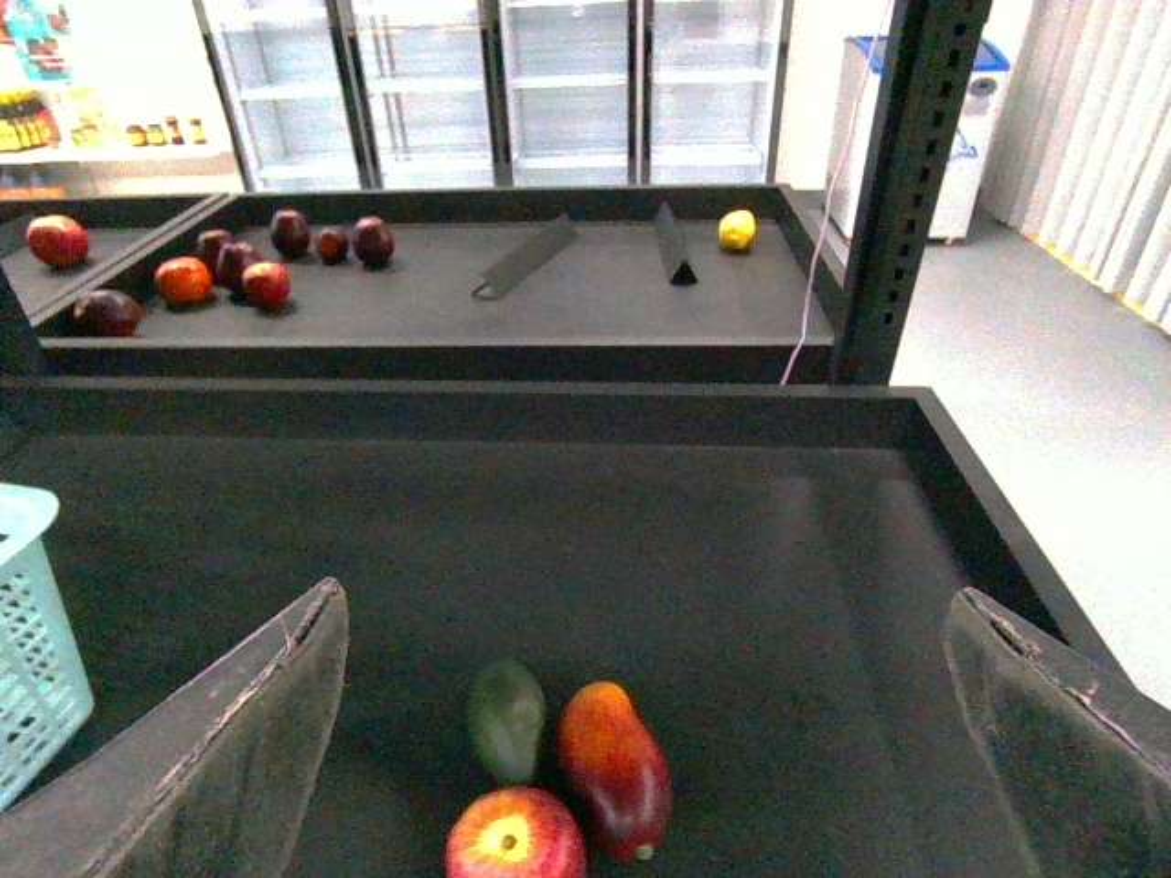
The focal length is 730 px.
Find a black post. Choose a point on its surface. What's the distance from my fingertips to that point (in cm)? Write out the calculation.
Where the fingertips would meet: pixel (642, 611), depth ≈ 10.0 cm
Black post: pixel (934, 46), depth ≈ 62.0 cm
Forward = object depth - fingertip depth = 62.0 - 10.0 = 52.0 cm
Right of the fingertips ≈ 29.1 cm
Down from the fingertips ≈ -36.7 cm
Total distance = sqrt(forward^2 + right^2 + down^2) = sqrt(52.0^2 + 29.1^2 + (-36.7)^2) = 70.0 cm
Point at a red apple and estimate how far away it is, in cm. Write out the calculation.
Pixel: (518, 833)
Opposite edges: (451, 832), (579, 832)
Span in the image = 579 - 451 = 128 px
Actual span ≈ 7.2 cm
Depth = focal length * actual span / span in the image = 730 * 7.2 / 128 = 41.1 cm
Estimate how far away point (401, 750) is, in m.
0.513
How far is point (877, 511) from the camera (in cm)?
73.2
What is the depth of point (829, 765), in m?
0.501
